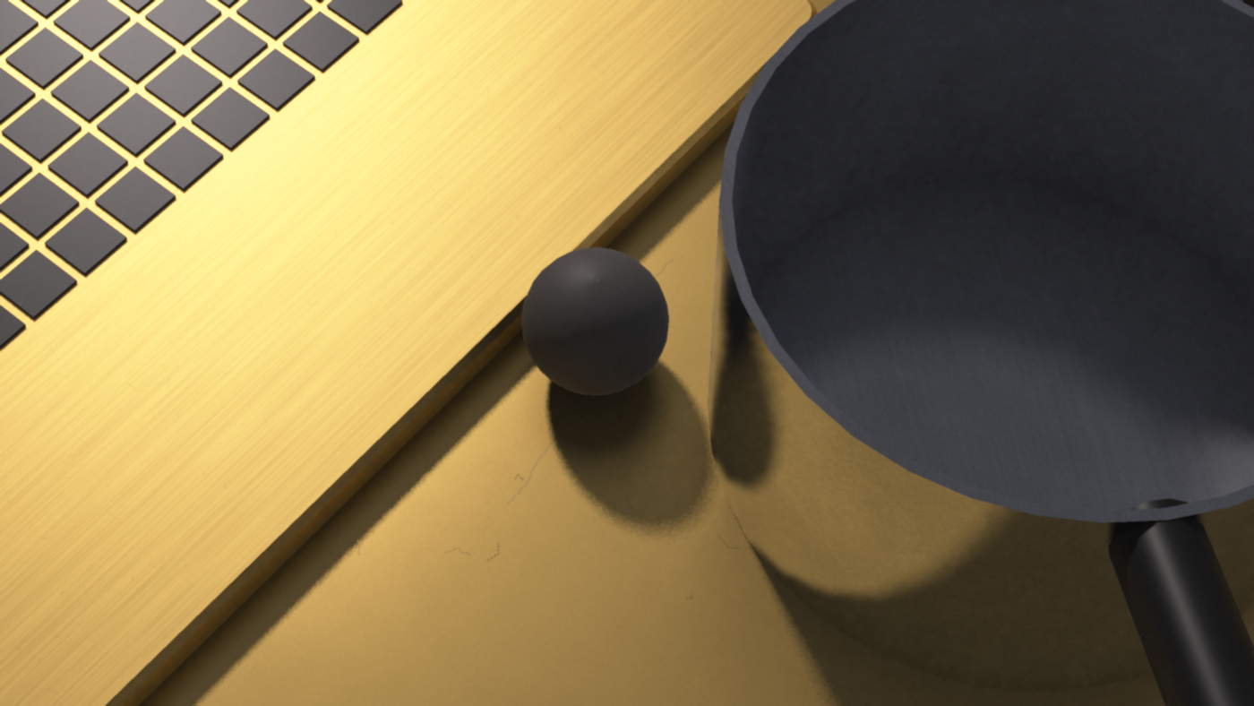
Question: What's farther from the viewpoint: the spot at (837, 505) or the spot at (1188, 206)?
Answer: the spot at (1188, 206)

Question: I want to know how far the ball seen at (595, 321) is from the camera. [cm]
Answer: 61.3cm

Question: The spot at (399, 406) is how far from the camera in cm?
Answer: 62.6cm

